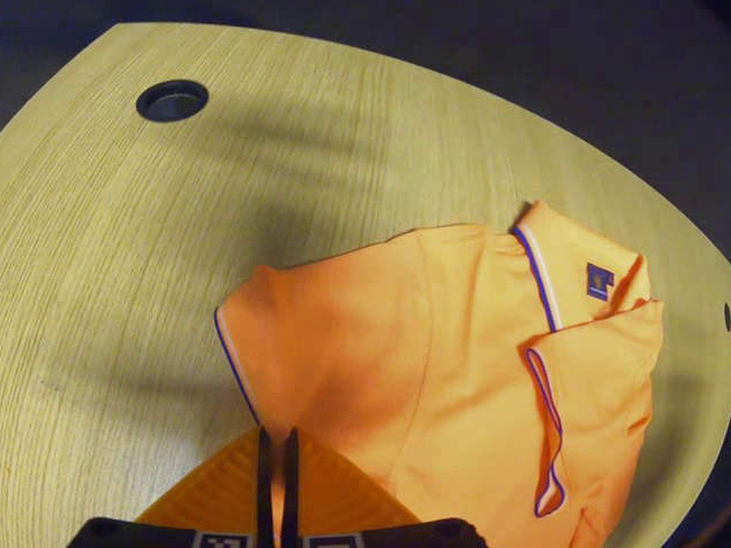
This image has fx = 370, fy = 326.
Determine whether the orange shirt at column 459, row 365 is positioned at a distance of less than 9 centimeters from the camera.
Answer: No
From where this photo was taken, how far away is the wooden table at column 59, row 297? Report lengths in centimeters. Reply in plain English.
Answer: Measured from the camera, the wooden table at column 59, row 297 is 15.0 centimeters away.
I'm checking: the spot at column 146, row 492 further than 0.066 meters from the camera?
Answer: Yes
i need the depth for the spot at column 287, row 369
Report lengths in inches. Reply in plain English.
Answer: Looking through the camera, the spot at column 287, row 369 is about 6.8 inches away.
